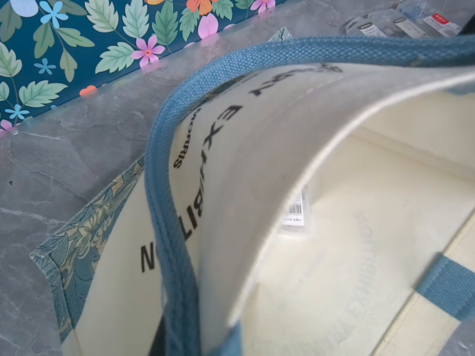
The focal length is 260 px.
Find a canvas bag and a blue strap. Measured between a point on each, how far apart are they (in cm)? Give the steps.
Canvas bag: at (342, 303), depth ≈ 23.9 cm
Blue strap: at (451, 287), depth ≈ 22.9 cm
Offset across the image ≈ 9.3 cm
Depth offset = 23.9 − 22.9 = 1.0 cm
Distance = √(offset across the image² + depth offset²) = √(9.3² + 1.0²) = 9.4 cm
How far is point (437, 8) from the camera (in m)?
0.445
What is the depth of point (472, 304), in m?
0.223
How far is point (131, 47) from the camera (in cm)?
47.2
